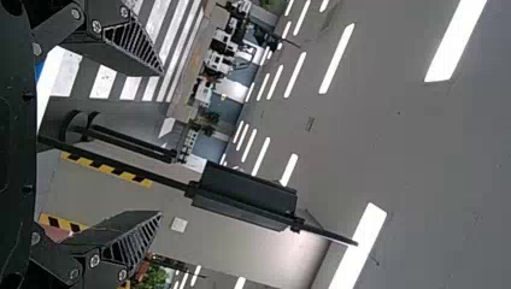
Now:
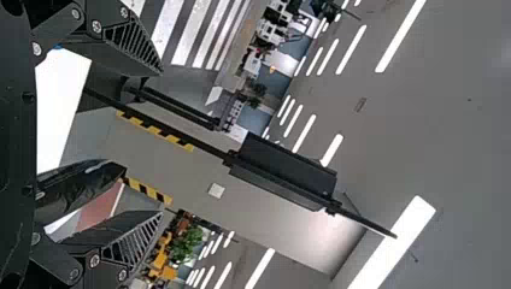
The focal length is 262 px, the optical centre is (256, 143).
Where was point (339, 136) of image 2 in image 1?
[294, 156]
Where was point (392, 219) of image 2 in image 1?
[351, 229]
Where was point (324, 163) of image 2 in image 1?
[284, 183]
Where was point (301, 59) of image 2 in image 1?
[251, 85]
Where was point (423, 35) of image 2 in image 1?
[355, 59]
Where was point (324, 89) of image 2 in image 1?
[275, 112]
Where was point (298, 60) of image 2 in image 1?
[247, 87]
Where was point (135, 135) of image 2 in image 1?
[84, 176]
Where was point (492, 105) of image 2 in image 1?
[416, 116]
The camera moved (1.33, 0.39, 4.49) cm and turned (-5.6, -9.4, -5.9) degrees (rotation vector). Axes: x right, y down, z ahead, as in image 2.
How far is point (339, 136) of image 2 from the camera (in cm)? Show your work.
Same point in image 1: (294, 156)
Lens distortion: small
Corrected for the turn = (294, 156) rotated by (5.6, 9.4, 5.9) degrees = (339, 137)
Disparity in y = 137 - 136 = 1 px, too small to triangulate
Depth ≈ 423.4 cm
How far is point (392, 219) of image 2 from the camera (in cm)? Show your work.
Same point in image 1: (351, 229)
Lens distortion: small
Corrected for the turn = (351, 229) rotated by (5.6, 9.4, 5.9) degrees = (391, 218)
Disparity in x = 391 - 392 = -1 px, too small to triangulate
Depth ≈ 230.0 cm
